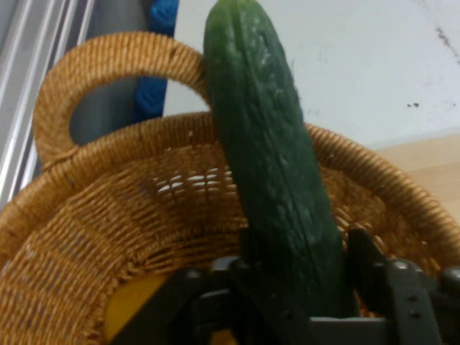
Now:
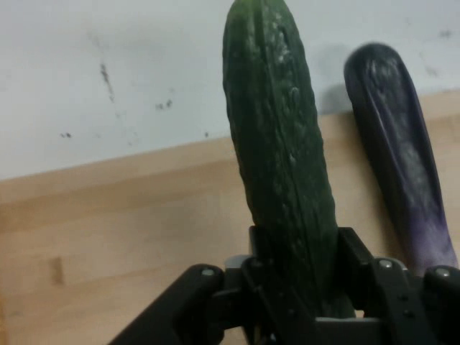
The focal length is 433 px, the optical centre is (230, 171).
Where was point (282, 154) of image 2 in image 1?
moved
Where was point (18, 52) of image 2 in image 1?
[333, 21]
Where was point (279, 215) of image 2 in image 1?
moved
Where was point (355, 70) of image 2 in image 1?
out of view
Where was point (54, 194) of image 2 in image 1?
[432, 164]
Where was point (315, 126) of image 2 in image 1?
moved
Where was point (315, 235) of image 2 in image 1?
moved
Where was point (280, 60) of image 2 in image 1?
moved
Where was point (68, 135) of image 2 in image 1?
[415, 103]
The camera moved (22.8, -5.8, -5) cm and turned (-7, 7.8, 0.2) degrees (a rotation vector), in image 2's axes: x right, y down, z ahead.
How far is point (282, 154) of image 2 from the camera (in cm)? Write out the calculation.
Same point in image 1: it moved, so can't triangulate
Estimated depth ≈ 14.7 cm
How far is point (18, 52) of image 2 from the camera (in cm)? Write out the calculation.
Same point in image 1: (333, 21)
Lens distortion: small
With the camera's turn undone = (333, 21) rotated by (7, -7.8, -0.2) degrees = (275, -37)
Disparity in x = 275 - 18 = 257 px
Pixels from centre = 275 - 230 = 45 px
Depth = (focal length * move right - pixels from centre * move ahead) / disparity = (433 * 22.8 - 45 * (-5)) / 257 = (9872.4 - (-225)) / 257 = 10097.4 / 257 = 39.3 cm
